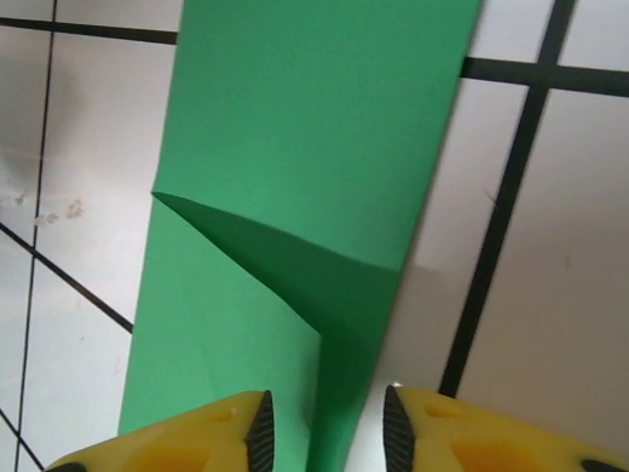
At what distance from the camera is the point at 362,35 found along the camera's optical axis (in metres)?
0.11

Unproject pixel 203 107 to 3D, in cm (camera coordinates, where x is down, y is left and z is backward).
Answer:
(-3.8, 3.3, -14.1)

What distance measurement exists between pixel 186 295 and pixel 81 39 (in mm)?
114

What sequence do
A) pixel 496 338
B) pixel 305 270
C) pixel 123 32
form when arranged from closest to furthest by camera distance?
pixel 496 338
pixel 305 270
pixel 123 32

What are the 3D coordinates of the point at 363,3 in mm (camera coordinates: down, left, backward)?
(-52, -11, -106)

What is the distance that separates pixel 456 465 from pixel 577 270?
1.61 inches

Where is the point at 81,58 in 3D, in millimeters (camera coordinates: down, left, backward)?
(-69, 91, -186)

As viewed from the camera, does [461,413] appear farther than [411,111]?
No

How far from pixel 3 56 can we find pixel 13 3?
2.7 cm

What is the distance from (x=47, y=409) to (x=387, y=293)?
193mm

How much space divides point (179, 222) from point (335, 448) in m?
0.08

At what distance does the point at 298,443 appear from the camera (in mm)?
124

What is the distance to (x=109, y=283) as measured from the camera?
180 millimetres

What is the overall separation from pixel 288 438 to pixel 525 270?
0.08 metres

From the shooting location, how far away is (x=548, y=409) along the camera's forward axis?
0.09 metres

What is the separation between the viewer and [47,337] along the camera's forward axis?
0.709ft

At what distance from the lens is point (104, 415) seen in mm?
187

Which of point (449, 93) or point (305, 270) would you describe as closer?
point (449, 93)

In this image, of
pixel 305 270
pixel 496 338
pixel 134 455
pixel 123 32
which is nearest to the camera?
pixel 134 455

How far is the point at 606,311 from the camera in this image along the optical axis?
7.9cm

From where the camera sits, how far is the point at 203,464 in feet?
0.23

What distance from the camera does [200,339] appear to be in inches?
5.80
